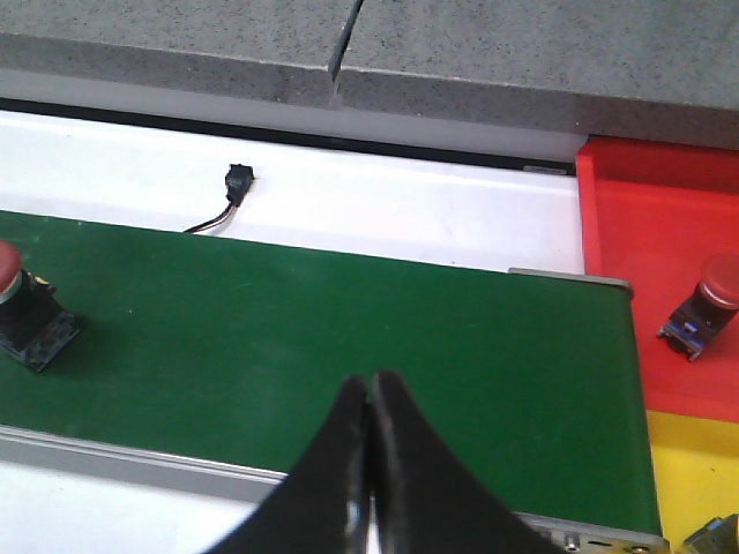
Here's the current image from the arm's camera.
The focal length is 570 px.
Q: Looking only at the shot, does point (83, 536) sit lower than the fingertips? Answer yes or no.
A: Yes.
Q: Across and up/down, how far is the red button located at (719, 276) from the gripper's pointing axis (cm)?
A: Move the gripper 21.6 centimeters to the right and 6.2 centimeters down.
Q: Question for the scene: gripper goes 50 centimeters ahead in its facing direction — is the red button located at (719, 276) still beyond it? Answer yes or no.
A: No
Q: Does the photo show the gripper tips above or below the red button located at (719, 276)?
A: In the photo, the gripper tips are below the red button located at (719, 276).
